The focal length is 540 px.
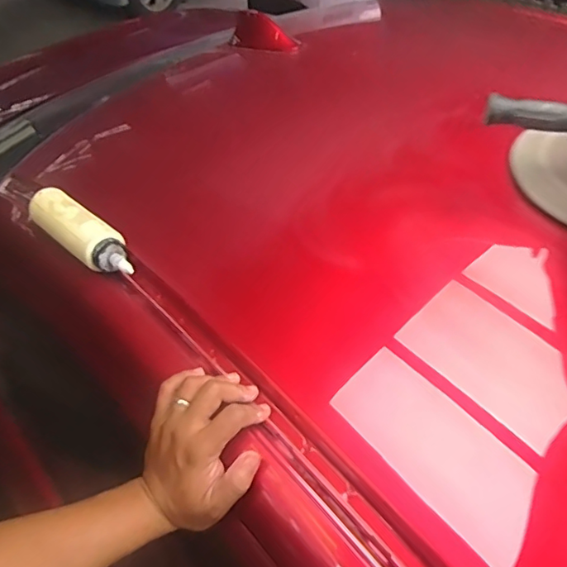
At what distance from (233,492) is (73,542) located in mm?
135

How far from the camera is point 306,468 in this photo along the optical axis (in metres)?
0.50

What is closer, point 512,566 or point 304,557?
point 304,557

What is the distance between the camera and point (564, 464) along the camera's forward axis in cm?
59.8

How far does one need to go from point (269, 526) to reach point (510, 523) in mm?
274

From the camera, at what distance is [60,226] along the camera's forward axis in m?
0.68

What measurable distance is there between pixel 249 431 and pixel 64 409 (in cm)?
213.1

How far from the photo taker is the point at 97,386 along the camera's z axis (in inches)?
94.03

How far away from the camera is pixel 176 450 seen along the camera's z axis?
489 millimetres

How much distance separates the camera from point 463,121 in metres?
0.76

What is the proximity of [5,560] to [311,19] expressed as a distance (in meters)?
1.38

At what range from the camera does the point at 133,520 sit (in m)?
0.48

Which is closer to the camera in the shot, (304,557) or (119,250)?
(304,557)

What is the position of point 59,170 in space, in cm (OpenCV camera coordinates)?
(-47.0, -23.7, 112.6)

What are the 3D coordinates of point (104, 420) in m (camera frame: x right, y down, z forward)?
(-0.802, 0.613, 2.403)

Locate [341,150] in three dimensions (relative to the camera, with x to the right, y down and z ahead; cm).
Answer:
(8.2, -18.7, 75.6)

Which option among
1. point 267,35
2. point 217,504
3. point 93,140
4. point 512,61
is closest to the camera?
point 217,504

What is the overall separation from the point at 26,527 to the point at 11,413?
208.6 centimetres

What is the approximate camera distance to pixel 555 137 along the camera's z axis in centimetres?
67.8

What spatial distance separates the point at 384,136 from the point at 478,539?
1.709ft

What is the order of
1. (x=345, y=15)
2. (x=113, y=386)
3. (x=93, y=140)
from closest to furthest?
(x=93, y=140) < (x=345, y=15) < (x=113, y=386)

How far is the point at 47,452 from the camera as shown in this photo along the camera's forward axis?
2349 millimetres

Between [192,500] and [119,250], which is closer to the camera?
[192,500]
